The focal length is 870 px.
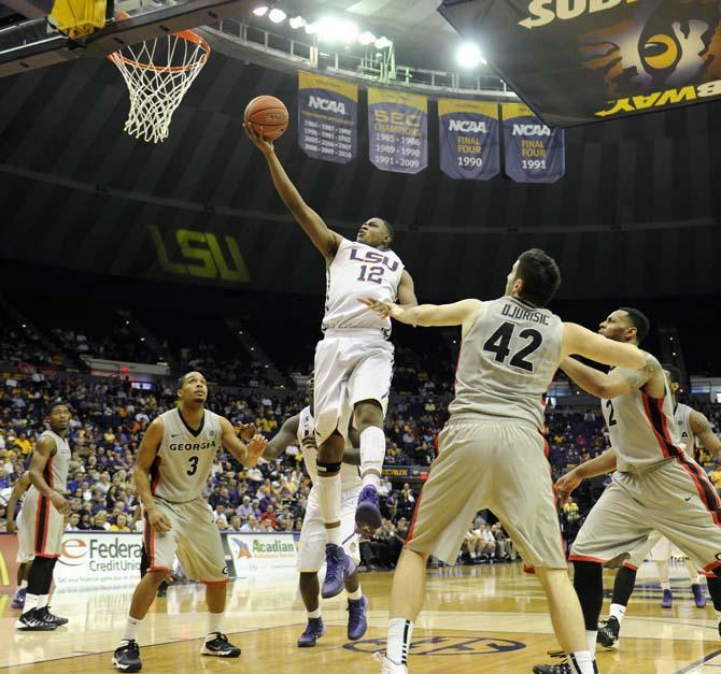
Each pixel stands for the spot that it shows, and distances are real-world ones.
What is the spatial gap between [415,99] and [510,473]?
1849 cm

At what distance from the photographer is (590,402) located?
34.2m

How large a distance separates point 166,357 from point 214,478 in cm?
1272

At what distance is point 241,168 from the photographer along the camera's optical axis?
26.2 meters

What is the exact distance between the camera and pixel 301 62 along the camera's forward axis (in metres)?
23.8

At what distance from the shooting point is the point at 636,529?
562cm

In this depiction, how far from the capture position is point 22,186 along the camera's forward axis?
79.4 ft

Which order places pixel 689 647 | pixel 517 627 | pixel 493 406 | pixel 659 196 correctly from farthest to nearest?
pixel 659 196, pixel 517 627, pixel 689 647, pixel 493 406

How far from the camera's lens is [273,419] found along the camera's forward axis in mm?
28797

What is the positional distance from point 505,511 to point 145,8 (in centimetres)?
594

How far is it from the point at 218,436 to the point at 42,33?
14.4 feet

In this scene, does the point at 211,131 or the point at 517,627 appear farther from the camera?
the point at 211,131

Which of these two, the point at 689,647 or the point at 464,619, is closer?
the point at 689,647

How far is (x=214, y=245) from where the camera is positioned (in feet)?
92.6

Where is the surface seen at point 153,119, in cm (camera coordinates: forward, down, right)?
(1581, -396, -377)

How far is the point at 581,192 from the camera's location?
91.9 feet

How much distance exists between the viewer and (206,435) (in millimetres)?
6082

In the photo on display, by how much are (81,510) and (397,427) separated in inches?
635

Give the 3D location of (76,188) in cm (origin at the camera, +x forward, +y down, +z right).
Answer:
(2486, -425, -812)

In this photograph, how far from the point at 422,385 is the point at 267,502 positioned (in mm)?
15960

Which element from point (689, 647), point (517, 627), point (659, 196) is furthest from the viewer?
point (659, 196)

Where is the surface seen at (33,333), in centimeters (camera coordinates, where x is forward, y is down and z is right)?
(2838, -11, -1067)

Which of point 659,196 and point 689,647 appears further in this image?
point 659,196
